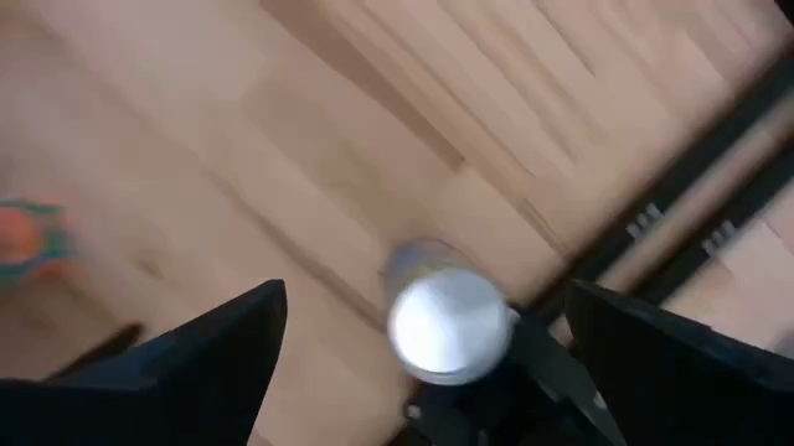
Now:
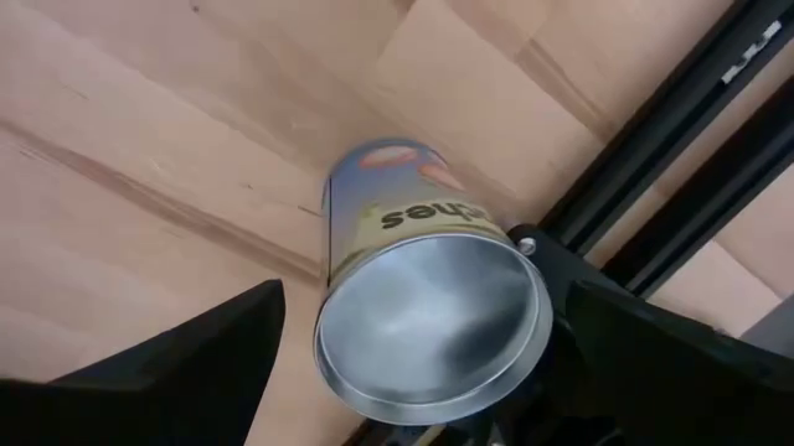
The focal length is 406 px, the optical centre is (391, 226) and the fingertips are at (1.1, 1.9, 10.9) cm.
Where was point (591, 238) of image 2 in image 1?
[558, 318]
